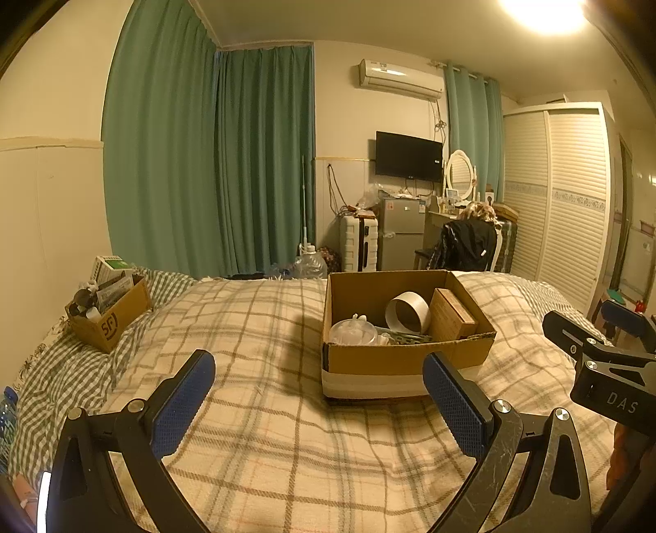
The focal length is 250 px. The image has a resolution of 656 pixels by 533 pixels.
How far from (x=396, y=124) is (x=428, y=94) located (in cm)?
54.6

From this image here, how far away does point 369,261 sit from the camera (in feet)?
6.83

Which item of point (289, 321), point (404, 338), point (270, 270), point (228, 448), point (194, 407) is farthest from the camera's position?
point (270, 270)

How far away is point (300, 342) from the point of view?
378mm

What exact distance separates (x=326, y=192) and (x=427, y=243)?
1.06 m

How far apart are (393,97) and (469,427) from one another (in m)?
2.76

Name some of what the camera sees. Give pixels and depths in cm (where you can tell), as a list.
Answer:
- white tape roll (408, 313)
- plaid blanket (266, 430): 20.2 cm
- water jug (308, 264)
- open cardboard box (406, 359): 25.6 cm
- smaller cardboard box (108, 324): 40.2 cm
- brown carton (453, 316): 31.5 cm

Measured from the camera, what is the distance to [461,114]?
199.4 centimetres

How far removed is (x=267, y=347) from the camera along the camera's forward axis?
0.35m

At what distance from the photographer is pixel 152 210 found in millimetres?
1056

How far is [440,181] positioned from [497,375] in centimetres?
248.8

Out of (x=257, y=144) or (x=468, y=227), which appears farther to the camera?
(x=257, y=144)

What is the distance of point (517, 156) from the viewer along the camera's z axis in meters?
1.95

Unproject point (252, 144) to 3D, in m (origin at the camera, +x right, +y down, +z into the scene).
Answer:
(-0.625, -1.282, 2.090)

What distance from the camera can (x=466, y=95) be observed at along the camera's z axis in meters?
1.89

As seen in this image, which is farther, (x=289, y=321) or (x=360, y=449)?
(x=289, y=321)

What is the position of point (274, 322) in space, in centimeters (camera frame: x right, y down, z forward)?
(-7.1, 6.9, 40.1)

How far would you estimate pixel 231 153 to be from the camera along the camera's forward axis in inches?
81.61
